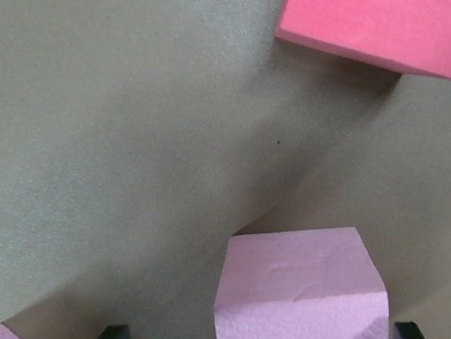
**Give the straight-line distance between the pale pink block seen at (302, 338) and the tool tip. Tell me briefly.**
The distance separating the pale pink block seen at (302, 338) from the fingertips is 0.7 in.

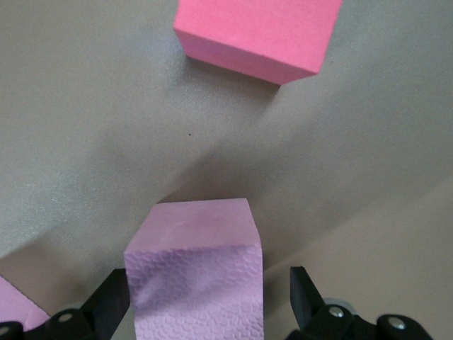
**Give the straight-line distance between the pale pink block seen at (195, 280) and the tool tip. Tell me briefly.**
The distance separating the pale pink block seen at (195, 280) from the fingertips is 1.9 in.

